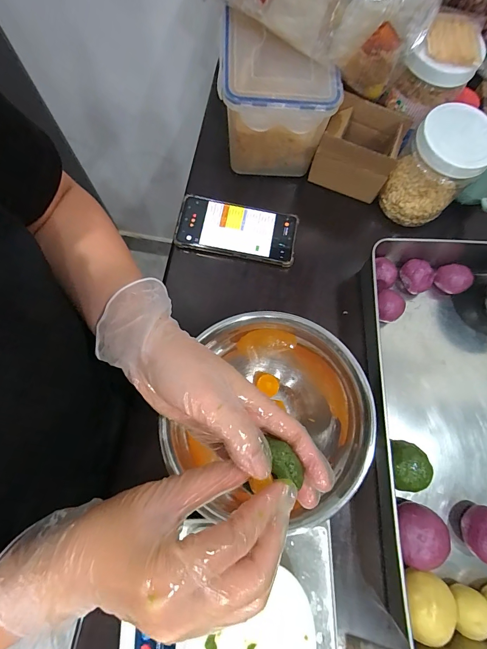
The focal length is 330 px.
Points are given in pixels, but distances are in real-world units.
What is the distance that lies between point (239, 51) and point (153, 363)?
39.5 centimetres

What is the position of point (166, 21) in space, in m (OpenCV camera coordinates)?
(-0.114, -0.451, 0.506)

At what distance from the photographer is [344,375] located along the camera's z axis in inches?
13.03

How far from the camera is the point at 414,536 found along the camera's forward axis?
0.327 metres

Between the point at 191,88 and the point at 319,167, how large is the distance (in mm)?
336

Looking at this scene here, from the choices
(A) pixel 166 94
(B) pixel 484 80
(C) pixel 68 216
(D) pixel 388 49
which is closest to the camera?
(C) pixel 68 216

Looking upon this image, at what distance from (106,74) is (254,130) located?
431mm

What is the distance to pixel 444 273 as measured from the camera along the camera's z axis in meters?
0.438

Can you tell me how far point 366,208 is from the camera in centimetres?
49.6

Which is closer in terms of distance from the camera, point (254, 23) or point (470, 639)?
point (470, 639)

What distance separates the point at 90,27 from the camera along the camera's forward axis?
56.6cm

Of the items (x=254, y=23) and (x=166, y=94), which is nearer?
(x=254, y=23)

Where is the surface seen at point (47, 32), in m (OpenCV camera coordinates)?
(-0.335, -0.500, 0.587)

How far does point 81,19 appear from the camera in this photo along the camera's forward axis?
1.826 ft

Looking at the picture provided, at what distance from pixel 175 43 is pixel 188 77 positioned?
0.059 m

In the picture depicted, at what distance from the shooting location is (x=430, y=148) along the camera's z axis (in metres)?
0.366

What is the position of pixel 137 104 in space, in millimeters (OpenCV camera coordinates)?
(-215, -446, 687)

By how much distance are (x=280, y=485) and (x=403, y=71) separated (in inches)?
18.14

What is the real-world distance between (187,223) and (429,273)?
327mm

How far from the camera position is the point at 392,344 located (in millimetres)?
434

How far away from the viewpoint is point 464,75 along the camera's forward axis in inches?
14.40

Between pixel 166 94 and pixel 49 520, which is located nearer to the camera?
pixel 49 520

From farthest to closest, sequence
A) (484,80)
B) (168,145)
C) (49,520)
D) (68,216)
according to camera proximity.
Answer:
(168,145) → (484,80) → (68,216) → (49,520)
